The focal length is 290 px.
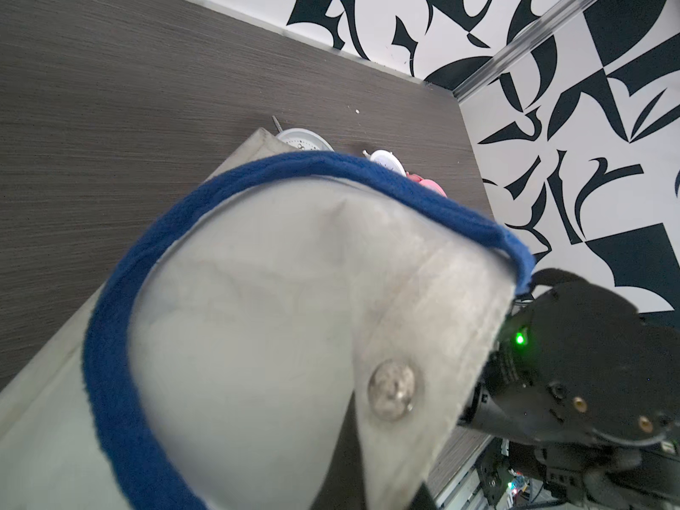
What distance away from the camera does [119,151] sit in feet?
1.019

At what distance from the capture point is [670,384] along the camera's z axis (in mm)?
97

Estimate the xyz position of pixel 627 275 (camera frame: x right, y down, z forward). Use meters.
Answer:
(0.625, 0.042, 0.559)

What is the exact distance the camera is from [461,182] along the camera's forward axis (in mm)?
678

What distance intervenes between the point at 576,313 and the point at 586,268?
70.7 cm

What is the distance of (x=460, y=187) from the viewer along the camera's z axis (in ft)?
2.209

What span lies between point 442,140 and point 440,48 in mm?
190

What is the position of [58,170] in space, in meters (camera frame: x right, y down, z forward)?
(-0.252, -0.072, 0.283)

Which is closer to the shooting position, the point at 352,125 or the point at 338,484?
the point at 338,484

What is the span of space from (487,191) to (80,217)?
850 mm

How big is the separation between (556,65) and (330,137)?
22.98 inches

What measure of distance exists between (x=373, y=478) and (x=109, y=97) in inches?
15.97

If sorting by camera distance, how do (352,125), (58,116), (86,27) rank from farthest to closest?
(352,125) > (86,27) > (58,116)

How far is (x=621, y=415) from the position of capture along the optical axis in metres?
0.096

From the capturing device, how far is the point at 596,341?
4.17 inches

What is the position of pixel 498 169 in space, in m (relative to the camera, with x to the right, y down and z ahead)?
(0.447, -0.224, 0.753)

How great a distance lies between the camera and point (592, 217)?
0.596m

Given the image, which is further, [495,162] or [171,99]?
[495,162]

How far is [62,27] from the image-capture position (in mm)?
310

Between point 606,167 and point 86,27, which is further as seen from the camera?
point 606,167

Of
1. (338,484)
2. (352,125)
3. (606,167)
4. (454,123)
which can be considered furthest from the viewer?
(454,123)

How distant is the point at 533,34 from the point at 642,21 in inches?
7.80

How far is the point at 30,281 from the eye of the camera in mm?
258
